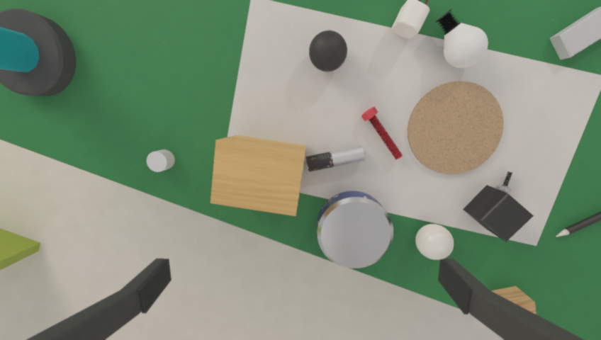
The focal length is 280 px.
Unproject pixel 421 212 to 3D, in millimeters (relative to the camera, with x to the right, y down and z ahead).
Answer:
(146, 52, 343)

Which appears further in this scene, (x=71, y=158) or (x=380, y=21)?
(x=71, y=158)

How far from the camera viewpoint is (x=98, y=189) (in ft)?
3.33

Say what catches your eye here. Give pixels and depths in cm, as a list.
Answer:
- block (257, 174): 26.8 cm
- can (354, 229): 31.3 cm
- bolt (381, 132): 31.5 cm
- coaster (455, 127): 31.9 cm
- battery (335, 158): 31.6 cm
- ball (327, 51): 27.6 cm

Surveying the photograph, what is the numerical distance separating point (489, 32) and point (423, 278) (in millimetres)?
294

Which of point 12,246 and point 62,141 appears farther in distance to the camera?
point 12,246

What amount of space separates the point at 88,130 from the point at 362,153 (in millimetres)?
325

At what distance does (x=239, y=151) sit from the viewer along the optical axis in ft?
0.87

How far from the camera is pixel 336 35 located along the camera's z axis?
0.28m

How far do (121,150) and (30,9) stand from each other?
0.18 meters

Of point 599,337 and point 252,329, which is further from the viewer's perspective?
point 252,329

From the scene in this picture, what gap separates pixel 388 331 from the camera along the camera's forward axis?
1075mm

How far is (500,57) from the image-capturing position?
307mm

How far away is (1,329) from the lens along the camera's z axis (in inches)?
45.08

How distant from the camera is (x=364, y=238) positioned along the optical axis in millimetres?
315

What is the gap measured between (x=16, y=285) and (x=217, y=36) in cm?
141.6

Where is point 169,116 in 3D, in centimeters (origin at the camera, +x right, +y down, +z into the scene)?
(-15.4, -6.3, 33.4)

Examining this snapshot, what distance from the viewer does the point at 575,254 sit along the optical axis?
34.5 cm
